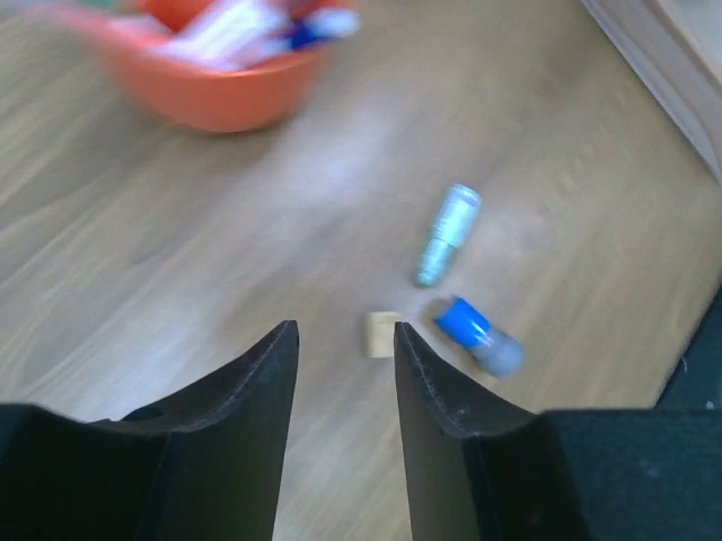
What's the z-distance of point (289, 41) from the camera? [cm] About 23.2 cm
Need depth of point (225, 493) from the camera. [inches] About 2.8 in
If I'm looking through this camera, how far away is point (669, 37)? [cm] About 38.7 cm
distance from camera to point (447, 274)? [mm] About 346 mm
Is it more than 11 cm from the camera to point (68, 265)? Yep
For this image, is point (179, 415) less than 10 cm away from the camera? Yep
